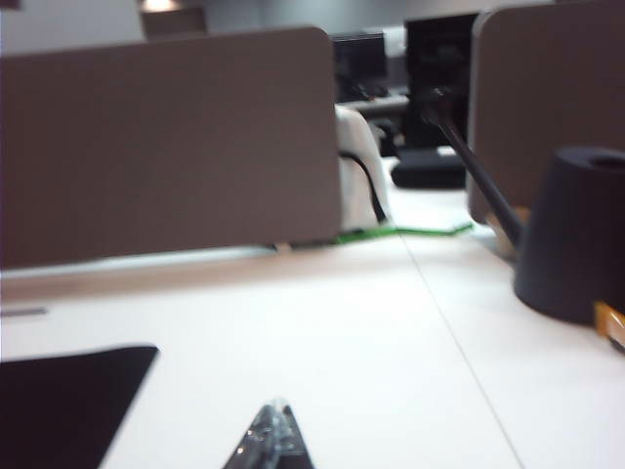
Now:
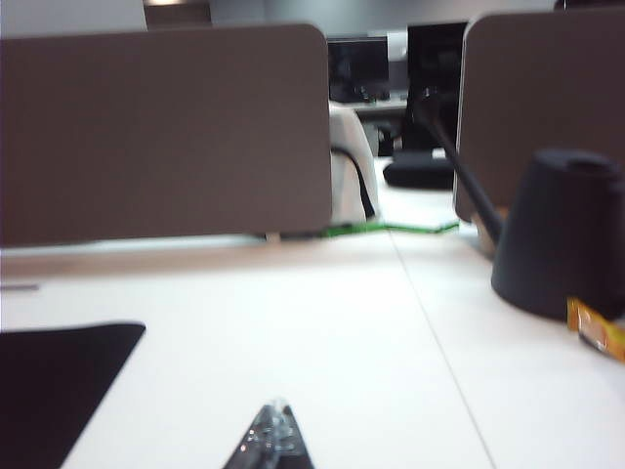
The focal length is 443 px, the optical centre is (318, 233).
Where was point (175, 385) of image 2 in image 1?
[193, 412]
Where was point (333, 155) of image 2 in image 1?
[341, 160]
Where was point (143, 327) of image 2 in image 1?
[155, 349]
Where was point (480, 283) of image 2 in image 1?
[501, 288]
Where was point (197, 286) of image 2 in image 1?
[209, 302]
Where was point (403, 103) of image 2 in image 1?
[403, 99]
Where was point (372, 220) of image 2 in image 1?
[384, 224]
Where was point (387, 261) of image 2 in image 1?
[402, 267]
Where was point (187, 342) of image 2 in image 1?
[203, 364]
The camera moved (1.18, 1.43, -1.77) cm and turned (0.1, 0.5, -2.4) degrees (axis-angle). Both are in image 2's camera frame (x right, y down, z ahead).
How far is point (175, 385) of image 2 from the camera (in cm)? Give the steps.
Same point in image 1: (193, 412)
Lens distortion: small
With the camera's turn undone = (193, 412) rotated by (-0.1, -0.5, 2.4) degrees = (181, 408)
Disparity in y = 408 - 385 = 23 px
Pixels from centre = 408 - 233 = 175 px
Depth = (focal length · move down - pixels from centre · move ahead) / disparity = (443 · 1.43 - 175 · (-1.77)) / 23 = (633.49 - (-309.75)) / 23 = 943.24 / 23 = 41.0 cm
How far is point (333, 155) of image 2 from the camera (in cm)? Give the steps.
Same point in image 1: (341, 160)
Lens distortion: small
With the camera's turn undone = (341, 160) rotated by (-0.1, -0.5, 2.4) degrees = (340, 162)
Disparity in x = 340 - 333 = 7 px, too small to triangulate
Depth by eye ≈ 75.2 cm
